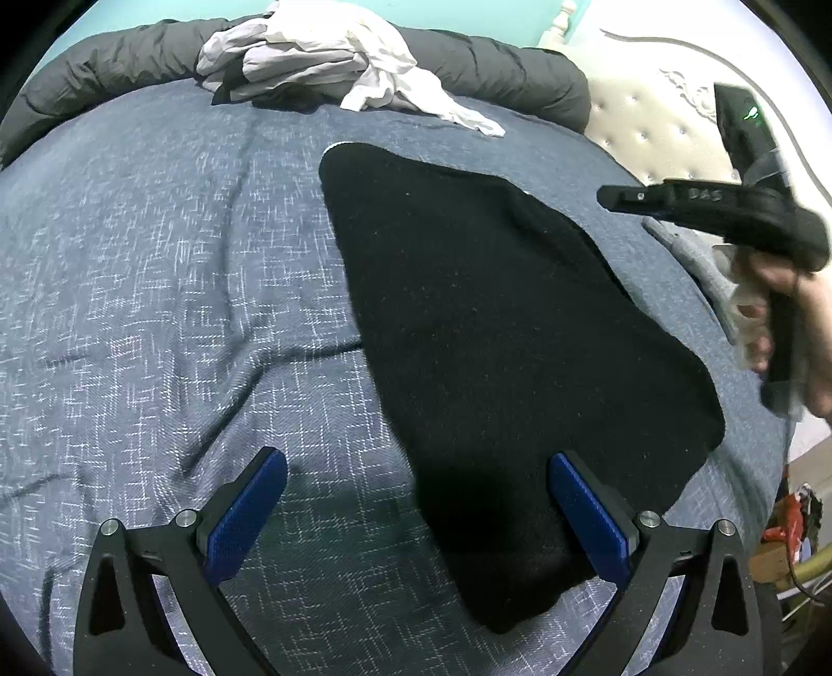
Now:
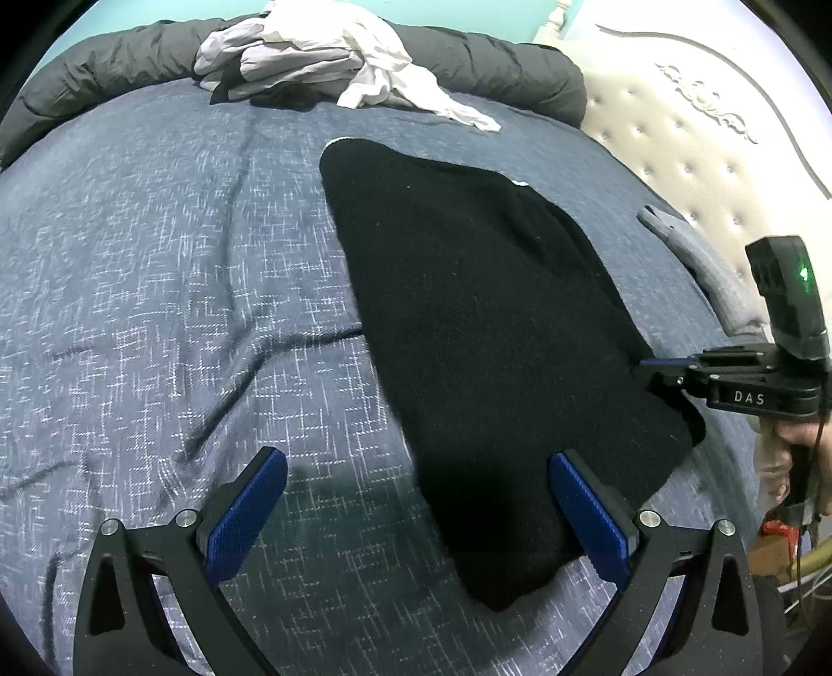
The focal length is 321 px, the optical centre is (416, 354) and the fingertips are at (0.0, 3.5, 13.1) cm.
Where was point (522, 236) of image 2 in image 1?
[529, 246]
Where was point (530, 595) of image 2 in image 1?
[534, 618]
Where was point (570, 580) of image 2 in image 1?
[575, 599]
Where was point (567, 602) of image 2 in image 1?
[571, 620]
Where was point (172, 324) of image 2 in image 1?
[167, 334]
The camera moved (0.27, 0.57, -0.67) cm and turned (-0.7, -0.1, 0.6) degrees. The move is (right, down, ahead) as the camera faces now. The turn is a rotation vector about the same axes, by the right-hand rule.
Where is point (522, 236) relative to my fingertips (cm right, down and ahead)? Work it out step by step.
Match in image 1: (529, 246)
Lens distortion: small
With the camera's turn undone = (529, 246) rotated by (0.7, 0.1, -0.6) degrees = (529, 240)
Parallax in x = 529 − 522 = 7 px, too small to triangulate
Depth by eye ≈ 21.6 cm
Right of the camera ≈ 7.8 cm
Down from the camera ≈ -8.7 cm
Offset = (right, down, depth) − fingertips = (7.8, -8.7, 21.6) − (0.0, 3.5, 13.1) = (7.8, -12.2, 8.5) cm
Between the fingers? no
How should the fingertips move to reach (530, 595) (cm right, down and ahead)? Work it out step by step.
Match in image 1: (534, 618)
Lens distortion: too large to triangulate
Depth by eye ≈ 11.9 cm
Right of the camera ≈ 5.7 cm
Down from the camera ≈ 12.0 cm
Offset = (right, down, depth) − fingertips = (5.7, 12.0, 11.9) − (0.0, 3.5, 13.1) = (5.7, 8.5, -1.2) cm
Between the fingers? no
